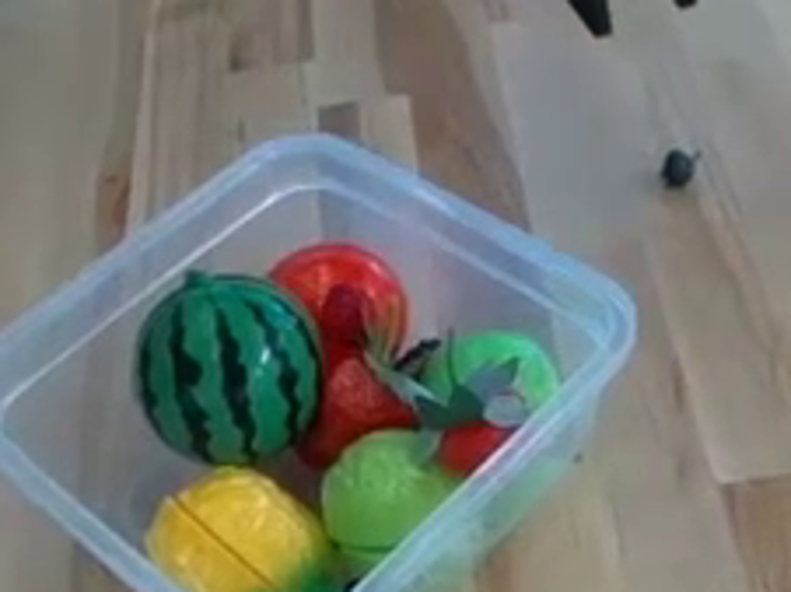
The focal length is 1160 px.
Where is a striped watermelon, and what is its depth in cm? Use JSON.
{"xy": [225, 369], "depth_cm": 36.8}
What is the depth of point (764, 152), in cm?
51.6
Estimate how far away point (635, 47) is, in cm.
57.4
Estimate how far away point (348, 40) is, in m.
0.60
